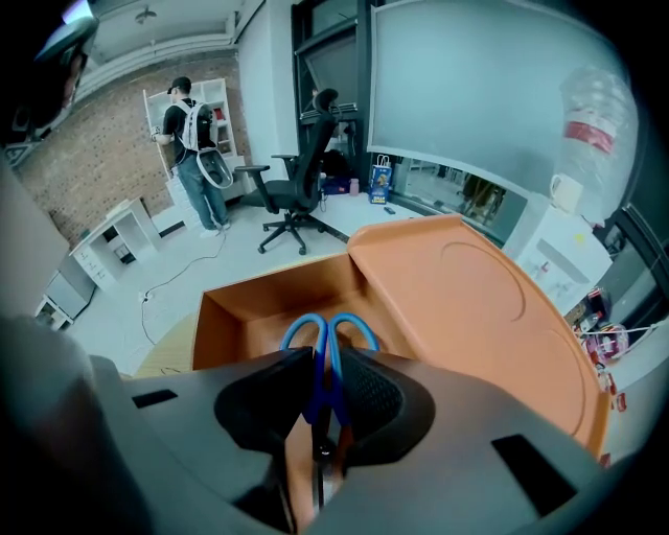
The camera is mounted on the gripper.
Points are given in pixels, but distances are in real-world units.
[request] Measure how far the point at (273, 250) and the point at (243, 214) are from each other. Roughly is fine.
[reply] 1.0 meters
[request] So how far away from us is the point at (275, 236) in this picture? Roughly is fine.
[reply] 1.4 meters
[request] Need the farther of the point at (239, 234) and the point at (218, 272) from the camera.
[reply] the point at (239, 234)
[request] How far is the point at (209, 190) from where the picture was taken? Roughly is fine.
[reply] 1.4 meters
[request] What's the range from the camera to the point at (273, 250)? Roughly is fine.
[reply] 1.4 meters
